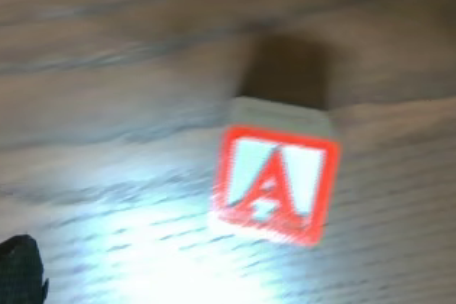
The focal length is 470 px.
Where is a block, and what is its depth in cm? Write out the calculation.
Position in the image: (280, 145)
Opposite edges: (221, 162), (334, 182)
Size in the image = sqrt((334 - 221)**2 + (182 - 162)**2) = 115 px
Actual size ~ 3.0 cm
Depth = focal length * actual size / size in the image = 470 * 3.0 / 115 = 12.3 cm
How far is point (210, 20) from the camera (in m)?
0.143
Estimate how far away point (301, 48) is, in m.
0.144
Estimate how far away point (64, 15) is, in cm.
14.3
